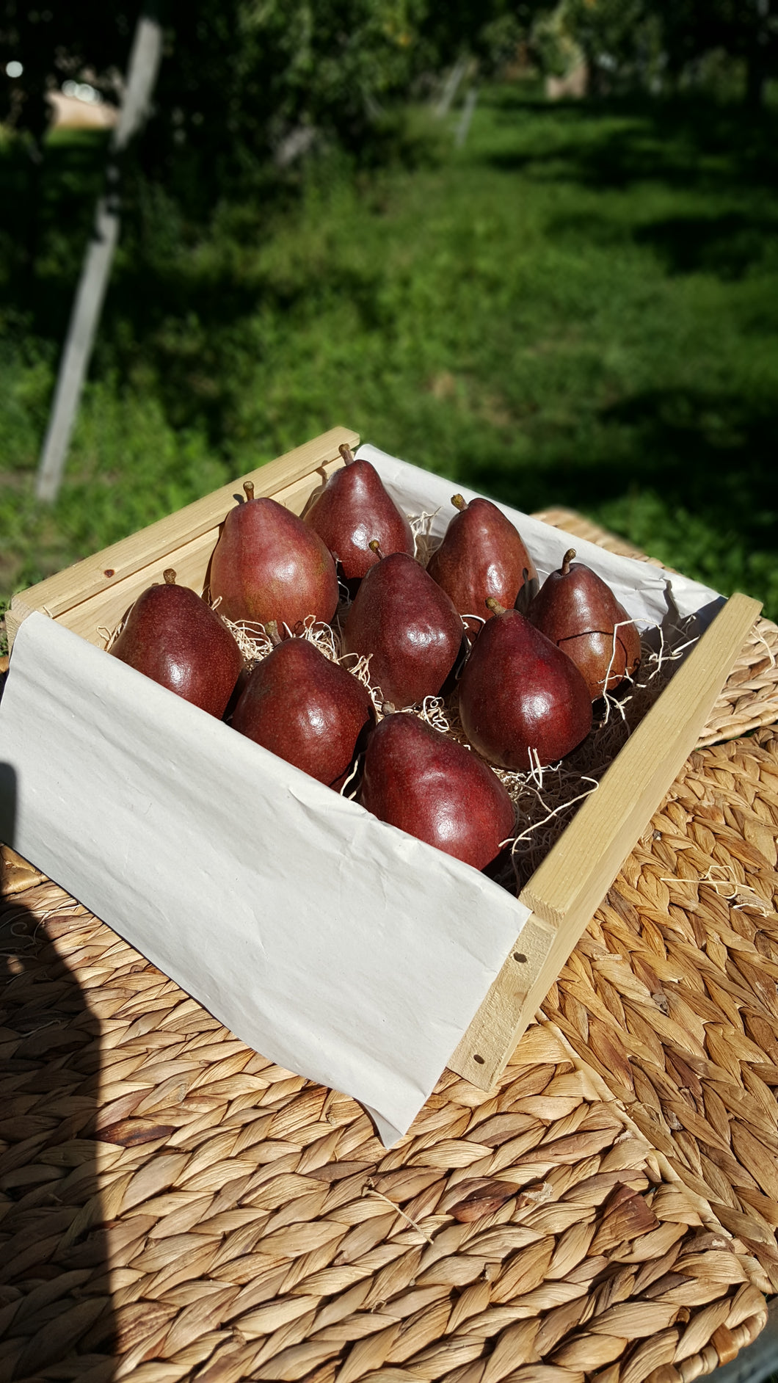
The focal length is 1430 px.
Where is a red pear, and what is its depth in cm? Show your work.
Location: (521, 694)
Edges: (492, 608), (544, 763)
Size in the image = √((544 − 492)² + (763 − 608)²) = 163 px
Real size ≈ 8.8 cm
Depth = focal length × real size ÷ size in the image = 1430 × 8.8 ÷ 163 = 77.2 cm
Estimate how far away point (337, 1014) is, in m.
0.67
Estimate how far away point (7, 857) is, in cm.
80.7
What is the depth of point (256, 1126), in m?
0.69
